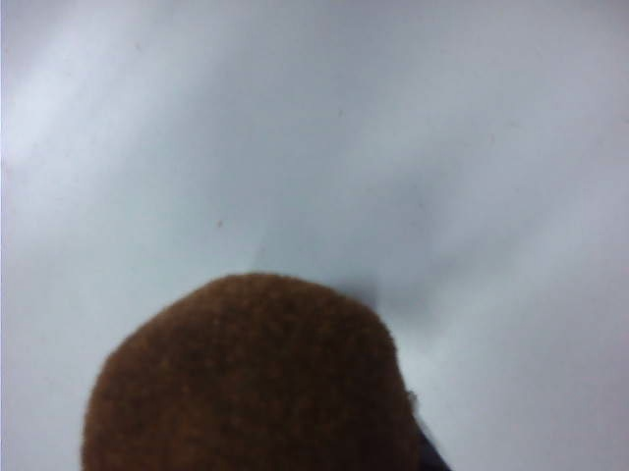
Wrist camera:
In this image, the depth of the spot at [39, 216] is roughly 17.9cm.
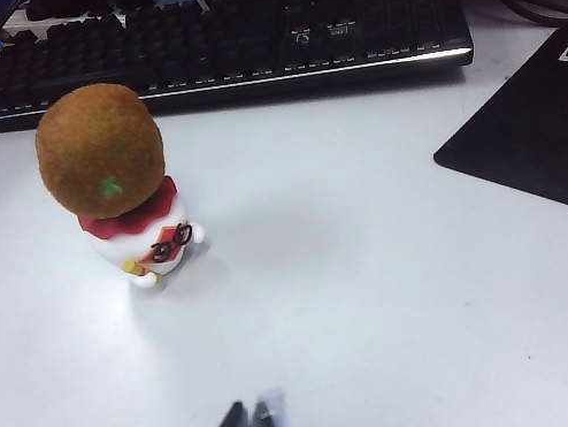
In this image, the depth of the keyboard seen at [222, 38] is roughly 43.4cm.
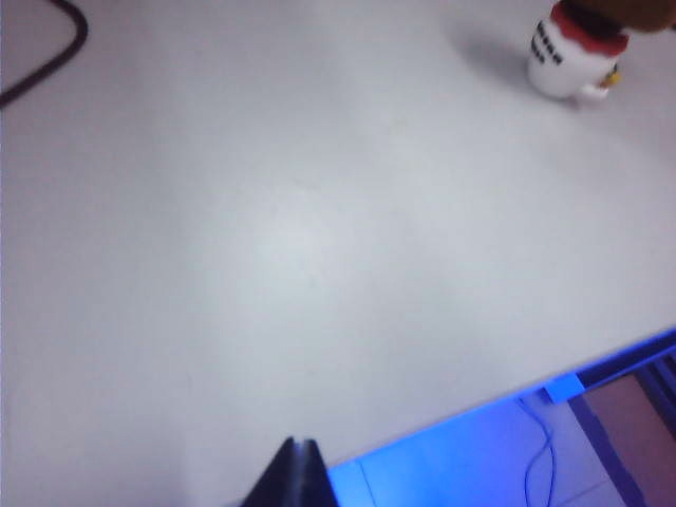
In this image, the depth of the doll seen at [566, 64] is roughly 29.1cm.
